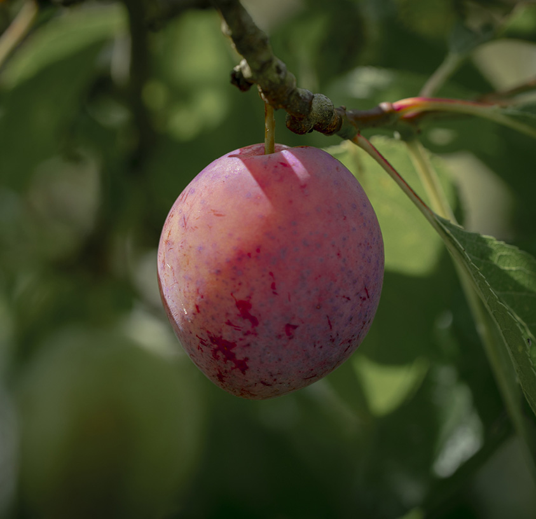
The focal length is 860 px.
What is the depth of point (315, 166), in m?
0.159
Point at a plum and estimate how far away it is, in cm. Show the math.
Position in the image: (270, 268)
Opposite edges: (251, 398), (291, 148)
Apparent size = √((291 - 251)² + (398 - 148)²) = 253 px
Real size ≈ 4.6 cm
Distance = focal length × real size / apparent size = 860 × 4.6 / 253 = 15.6 cm
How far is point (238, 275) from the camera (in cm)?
15.3
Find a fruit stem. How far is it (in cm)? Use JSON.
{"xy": [269, 130], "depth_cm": 16.2}
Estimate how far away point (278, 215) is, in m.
0.153
